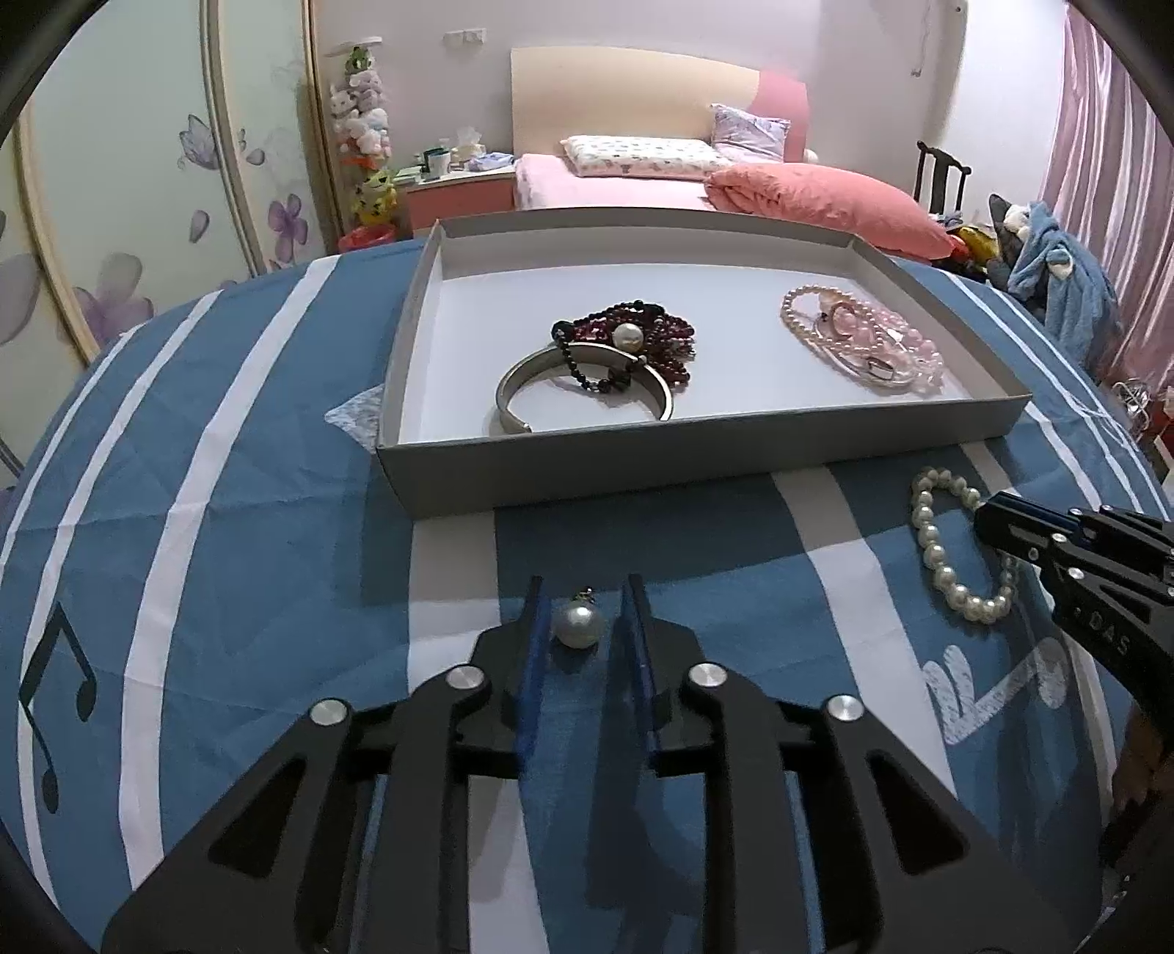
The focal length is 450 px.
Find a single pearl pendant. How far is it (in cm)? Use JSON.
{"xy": [579, 624], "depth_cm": 11.8}
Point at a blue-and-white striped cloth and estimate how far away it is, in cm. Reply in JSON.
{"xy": [243, 470], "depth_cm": 15.8}
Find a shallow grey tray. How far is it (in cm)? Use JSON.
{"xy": [456, 470], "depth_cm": 12.9}
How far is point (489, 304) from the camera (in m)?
0.24
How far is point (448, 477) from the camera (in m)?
0.13
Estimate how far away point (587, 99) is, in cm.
150.1
